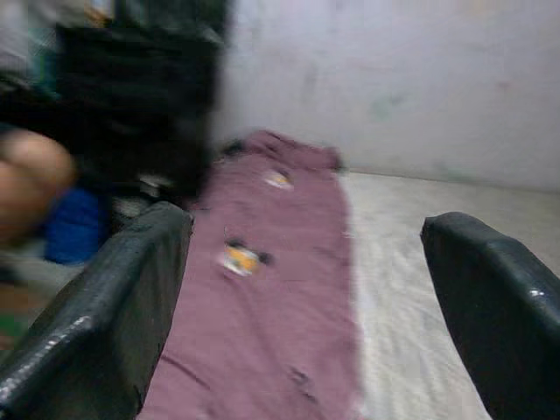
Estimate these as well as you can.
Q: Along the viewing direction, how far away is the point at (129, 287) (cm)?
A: 6
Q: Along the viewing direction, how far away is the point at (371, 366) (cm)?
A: 59
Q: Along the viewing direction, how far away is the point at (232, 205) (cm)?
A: 102
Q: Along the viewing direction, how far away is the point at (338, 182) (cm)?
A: 125
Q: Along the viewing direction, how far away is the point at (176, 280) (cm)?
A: 9
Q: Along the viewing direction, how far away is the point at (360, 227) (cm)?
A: 103
